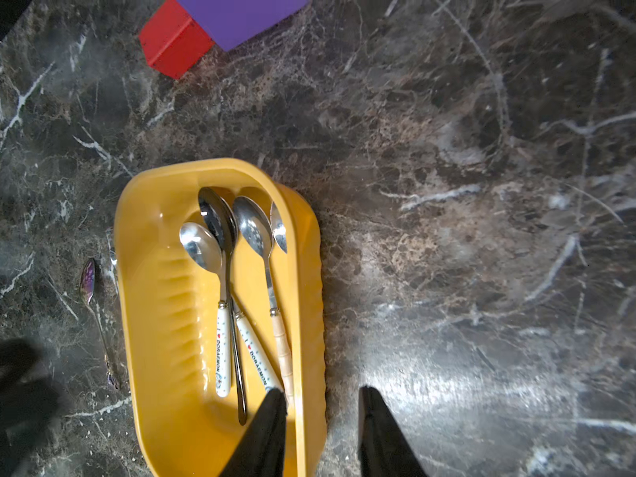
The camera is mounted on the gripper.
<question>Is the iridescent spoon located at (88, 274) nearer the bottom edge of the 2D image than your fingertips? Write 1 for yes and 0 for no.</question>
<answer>0.</answer>
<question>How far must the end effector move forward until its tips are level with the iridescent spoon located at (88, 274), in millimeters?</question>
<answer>222 mm.</answer>
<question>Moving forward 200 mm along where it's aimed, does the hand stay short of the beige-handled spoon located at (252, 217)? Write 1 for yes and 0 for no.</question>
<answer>0</answer>
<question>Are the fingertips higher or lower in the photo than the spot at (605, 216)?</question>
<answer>Lower.</answer>
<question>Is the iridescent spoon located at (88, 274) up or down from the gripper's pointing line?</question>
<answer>Down.</answer>
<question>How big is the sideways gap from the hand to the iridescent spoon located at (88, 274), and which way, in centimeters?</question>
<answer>29.4 cm to the left.</answer>
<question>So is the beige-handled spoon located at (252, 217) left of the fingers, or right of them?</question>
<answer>Left.</answer>
